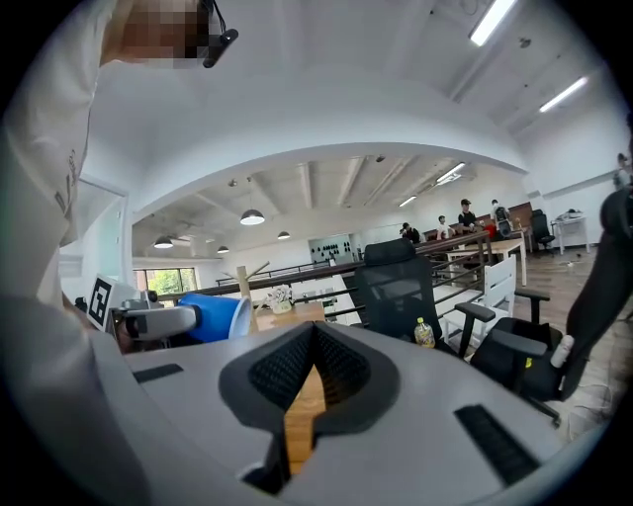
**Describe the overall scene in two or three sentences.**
A wide fisheye view shows a bright, white-walled indoor workspace with exposed ceiling beams and hanging lamps. Office chairs stand near a railing, and several people are gathered in the background. A dark gripper with textured pads fills the lower middle of the view.

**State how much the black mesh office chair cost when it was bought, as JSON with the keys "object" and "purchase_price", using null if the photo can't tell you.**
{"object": "black mesh office chair", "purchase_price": null}

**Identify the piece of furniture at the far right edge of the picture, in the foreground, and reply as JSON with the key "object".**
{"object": "black office chair"}

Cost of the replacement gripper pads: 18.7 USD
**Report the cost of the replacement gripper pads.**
The replacement gripper pads cost 18.7 USD.

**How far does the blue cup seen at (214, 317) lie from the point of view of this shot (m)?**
0.12 metres or so.

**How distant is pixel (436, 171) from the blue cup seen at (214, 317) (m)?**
It's about 6.22 metres.

